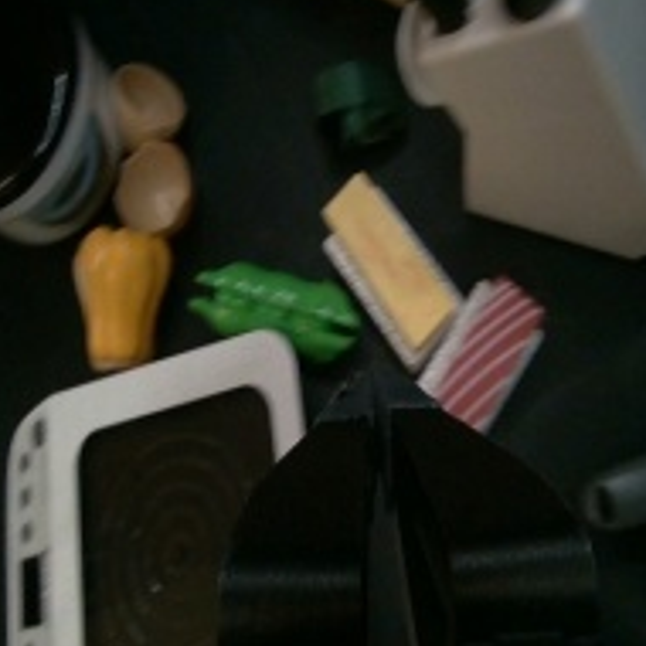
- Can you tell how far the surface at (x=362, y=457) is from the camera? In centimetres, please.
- 9.7 cm.
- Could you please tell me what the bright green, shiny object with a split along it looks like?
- A toy pea pod
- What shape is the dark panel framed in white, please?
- It looks like a rectangle with rounded corners.
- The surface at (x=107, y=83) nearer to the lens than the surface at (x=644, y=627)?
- No.
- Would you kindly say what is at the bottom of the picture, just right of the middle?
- It is the black gripper, with its jaws pointing up into the scene.
